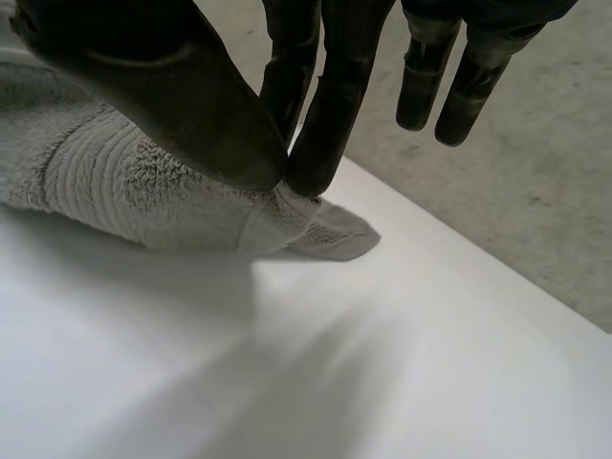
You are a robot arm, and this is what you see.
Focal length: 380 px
Q: What depth does the camera see the spot at pixel 585,167 at? [mm] Just the number.
A: 526
Q: How far is the spot at pixel 405,178 from the spot at pixel 513,177? [mm] Just the number.
A: 167
Q: In this image, is the spot at pixel 513,177 over 940 millimeters away from the camera?
A: No
